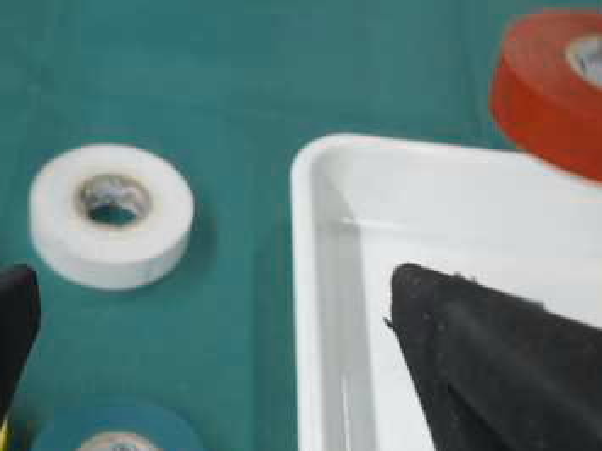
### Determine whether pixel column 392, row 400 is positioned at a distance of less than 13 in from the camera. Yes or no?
no

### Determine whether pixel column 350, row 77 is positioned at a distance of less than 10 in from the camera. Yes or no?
no

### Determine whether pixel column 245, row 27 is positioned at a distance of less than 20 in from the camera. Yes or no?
no

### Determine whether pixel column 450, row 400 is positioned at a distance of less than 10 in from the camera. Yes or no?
yes

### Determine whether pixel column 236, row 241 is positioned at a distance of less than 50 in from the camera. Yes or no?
yes

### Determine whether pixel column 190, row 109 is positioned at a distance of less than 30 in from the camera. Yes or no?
yes

